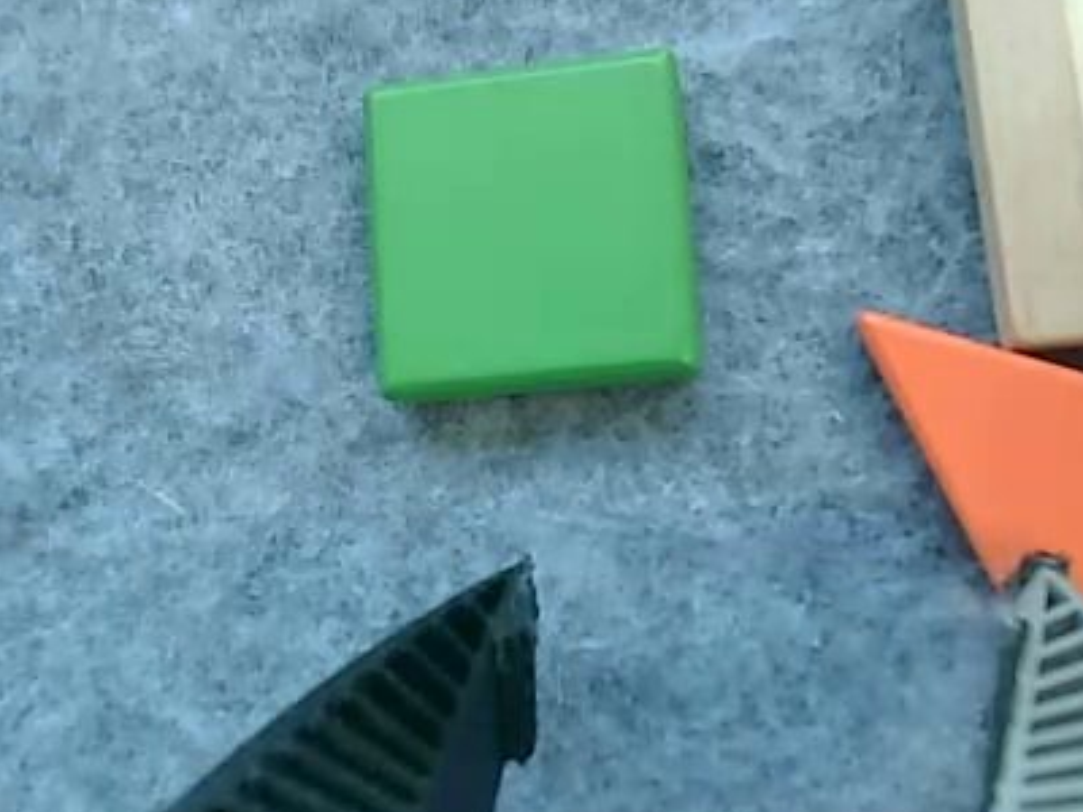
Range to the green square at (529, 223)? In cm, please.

Depth: 12.9 cm.

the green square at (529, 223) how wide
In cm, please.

Just about 3.4 cm.

